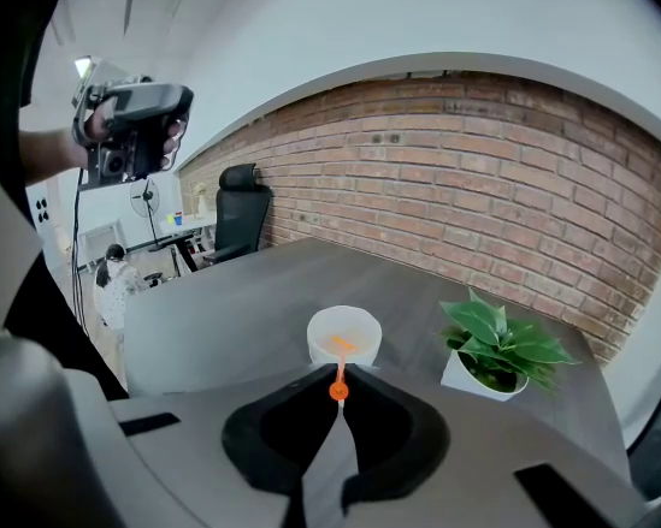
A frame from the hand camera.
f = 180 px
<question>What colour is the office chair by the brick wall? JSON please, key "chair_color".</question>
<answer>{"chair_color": "black"}</answer>
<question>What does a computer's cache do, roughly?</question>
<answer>It keeps frequently used data in fast storage so it can be accessed more quickly.</answer>
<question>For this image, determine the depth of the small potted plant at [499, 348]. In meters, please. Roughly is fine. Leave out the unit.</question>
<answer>0.15</answer>
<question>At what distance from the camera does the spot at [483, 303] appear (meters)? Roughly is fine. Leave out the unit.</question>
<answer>0.19</answer>
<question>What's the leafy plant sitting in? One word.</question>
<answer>Pot</answer>
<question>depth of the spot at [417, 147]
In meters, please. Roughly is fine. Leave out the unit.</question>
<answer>0.50</answer>
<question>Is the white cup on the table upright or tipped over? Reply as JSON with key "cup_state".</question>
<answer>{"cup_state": "upright"}</answer>
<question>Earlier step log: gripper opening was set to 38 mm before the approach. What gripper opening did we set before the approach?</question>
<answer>The gripper opening was set to 38 mm.</answer>
